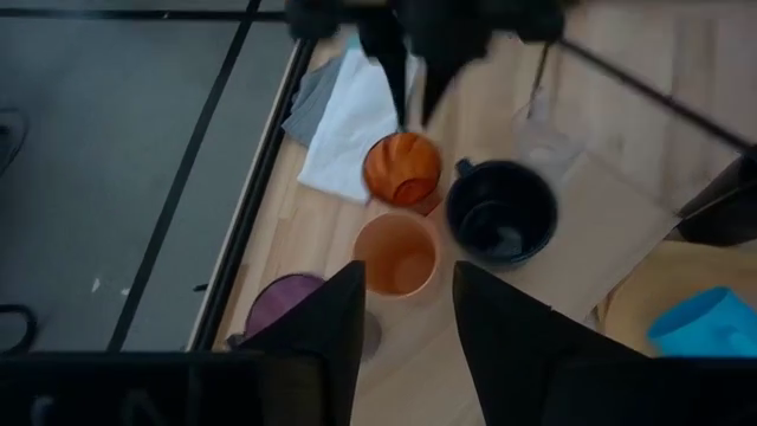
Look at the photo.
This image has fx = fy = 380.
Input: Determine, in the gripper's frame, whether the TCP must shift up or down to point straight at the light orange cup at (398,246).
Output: Go down.
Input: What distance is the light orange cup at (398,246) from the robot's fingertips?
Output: 27.6cm.
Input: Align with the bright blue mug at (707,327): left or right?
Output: From what I can see, right.
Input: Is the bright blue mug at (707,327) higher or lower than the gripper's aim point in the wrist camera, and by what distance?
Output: It's 14.7cm down.
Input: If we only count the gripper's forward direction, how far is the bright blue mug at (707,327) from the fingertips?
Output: 18.0cm more.
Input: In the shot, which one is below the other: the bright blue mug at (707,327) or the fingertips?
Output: The bright blue mug at (707,327) appears below the fingertips in the shot.
